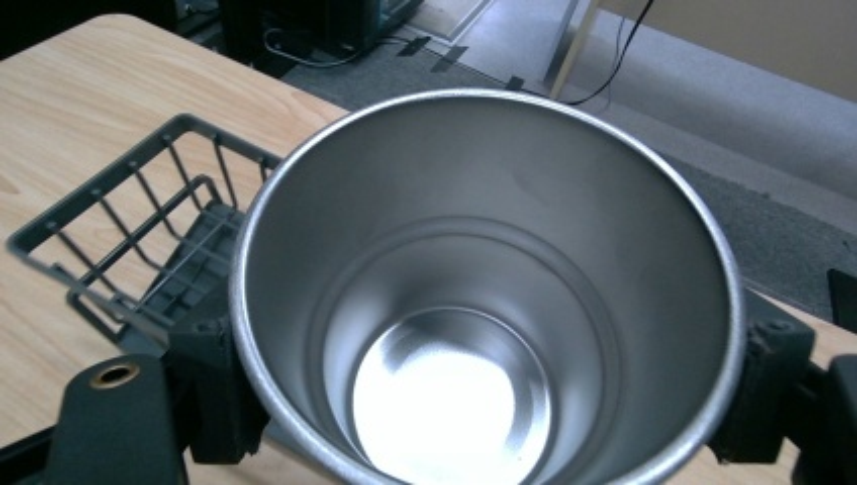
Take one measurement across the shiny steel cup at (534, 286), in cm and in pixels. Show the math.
Real size ≈ 6.8 cm
Edges: (231, 286), (738, 286)
Size in pixels = 738 − 231 = 507 px
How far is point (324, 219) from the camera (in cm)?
8.2
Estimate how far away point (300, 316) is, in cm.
8.2
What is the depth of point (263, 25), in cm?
150.9
